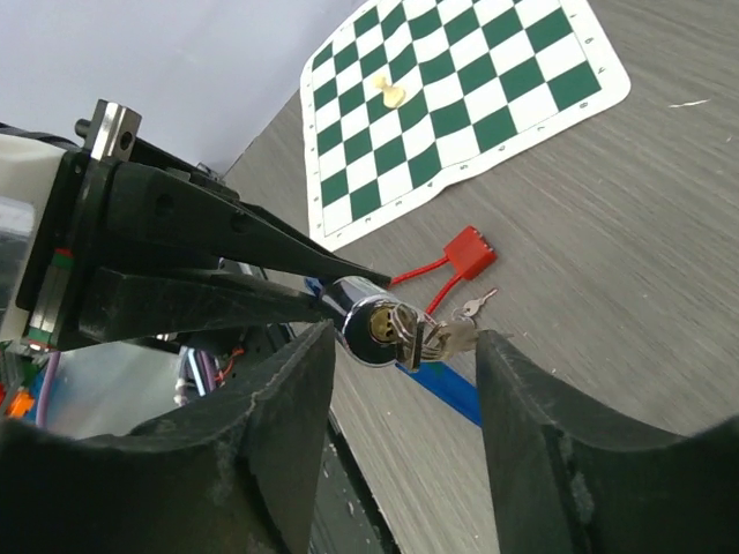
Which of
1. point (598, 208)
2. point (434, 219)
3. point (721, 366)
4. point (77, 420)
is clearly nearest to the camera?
point (721, 366)

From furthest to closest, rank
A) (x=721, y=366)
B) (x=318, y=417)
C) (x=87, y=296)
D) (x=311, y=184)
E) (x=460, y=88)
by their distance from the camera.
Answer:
(x=311, y=184) → (x=460, y=88) → (x=721, y=366) → (x=87, y=296) → (x=318, y=417)

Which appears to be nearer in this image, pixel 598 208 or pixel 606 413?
pixel 606 413

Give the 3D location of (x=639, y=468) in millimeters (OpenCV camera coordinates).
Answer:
(25, 17, 43)

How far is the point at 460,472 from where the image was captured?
0.355 m

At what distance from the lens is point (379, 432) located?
1.345 feet

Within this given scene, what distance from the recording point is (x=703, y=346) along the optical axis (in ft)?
0.937

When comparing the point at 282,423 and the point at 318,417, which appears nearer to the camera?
the point at 282,423

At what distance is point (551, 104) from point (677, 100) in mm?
98

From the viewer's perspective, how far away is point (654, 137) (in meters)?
0.347

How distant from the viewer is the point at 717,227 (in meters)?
0.302

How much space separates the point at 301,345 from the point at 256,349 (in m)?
0.413

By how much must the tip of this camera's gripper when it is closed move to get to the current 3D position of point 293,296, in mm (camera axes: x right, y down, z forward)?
(-40, -9, 61)

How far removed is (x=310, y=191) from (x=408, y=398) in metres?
0.278

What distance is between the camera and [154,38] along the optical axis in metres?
0.625

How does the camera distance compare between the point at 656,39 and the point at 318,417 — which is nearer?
the point at 318,417

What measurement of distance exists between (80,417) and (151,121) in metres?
0.416

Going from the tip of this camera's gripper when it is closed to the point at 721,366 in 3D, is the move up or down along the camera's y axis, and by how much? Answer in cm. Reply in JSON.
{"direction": "down", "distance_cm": 3.6}

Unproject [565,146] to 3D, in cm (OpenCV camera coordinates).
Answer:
(15.8, -10.6, 39.0)

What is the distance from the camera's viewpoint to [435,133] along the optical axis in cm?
48.0

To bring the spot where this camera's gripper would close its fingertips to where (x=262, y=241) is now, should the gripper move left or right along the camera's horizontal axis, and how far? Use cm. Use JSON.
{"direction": "left", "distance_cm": 4.9}

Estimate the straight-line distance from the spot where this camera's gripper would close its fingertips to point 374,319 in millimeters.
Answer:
12

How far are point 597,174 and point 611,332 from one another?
0.406ft

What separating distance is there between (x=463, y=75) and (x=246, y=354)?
35.5 cm

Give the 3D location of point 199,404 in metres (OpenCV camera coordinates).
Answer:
(-0.029, 0.022, 0.089)

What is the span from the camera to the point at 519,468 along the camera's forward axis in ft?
0.277

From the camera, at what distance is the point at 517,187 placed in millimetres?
406
